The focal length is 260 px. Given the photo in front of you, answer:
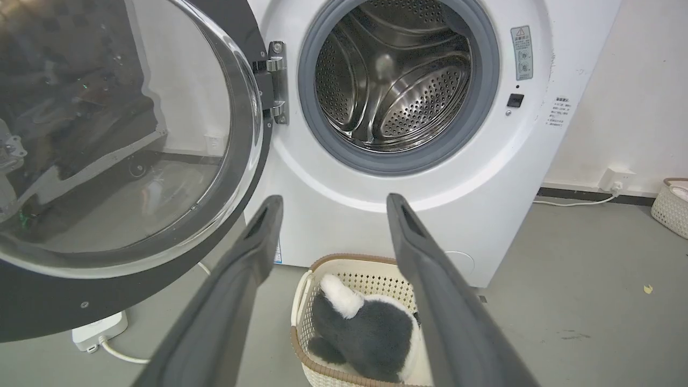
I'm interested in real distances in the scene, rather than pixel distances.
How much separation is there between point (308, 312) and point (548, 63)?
59.6 centimetres

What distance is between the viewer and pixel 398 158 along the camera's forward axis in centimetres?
53.3

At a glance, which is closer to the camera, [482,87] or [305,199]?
[482,87]

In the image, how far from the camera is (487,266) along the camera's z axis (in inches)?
24.03

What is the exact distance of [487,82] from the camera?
1.397 feet

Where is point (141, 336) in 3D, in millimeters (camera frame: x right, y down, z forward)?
(-424, 318, 535)

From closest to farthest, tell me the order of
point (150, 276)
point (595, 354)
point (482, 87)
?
point (150, 276), point (482, 87), point (595, 354)

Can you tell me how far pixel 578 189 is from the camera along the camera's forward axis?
1.043m

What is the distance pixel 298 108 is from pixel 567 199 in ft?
3.907

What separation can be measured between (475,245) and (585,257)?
522 millimetres

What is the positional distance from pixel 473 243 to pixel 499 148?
0.722 feet

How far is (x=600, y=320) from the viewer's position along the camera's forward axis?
60.9 centimetres

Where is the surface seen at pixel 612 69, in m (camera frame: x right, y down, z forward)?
(0.904, -0.393, 0.824)

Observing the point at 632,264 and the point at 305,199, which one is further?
the point at 632,264

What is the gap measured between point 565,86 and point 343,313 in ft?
1.746

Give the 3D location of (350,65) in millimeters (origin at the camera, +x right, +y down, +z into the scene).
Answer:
(22, -340, 733)

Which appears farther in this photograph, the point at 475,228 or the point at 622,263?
the point at 622,263

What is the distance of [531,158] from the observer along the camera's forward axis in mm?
464

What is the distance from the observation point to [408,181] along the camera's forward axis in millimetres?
536

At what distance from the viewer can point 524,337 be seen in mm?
574

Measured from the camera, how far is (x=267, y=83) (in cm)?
42.1

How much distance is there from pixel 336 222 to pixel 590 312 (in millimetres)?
683

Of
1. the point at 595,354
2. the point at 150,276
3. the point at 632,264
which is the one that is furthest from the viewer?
the point at 632,264
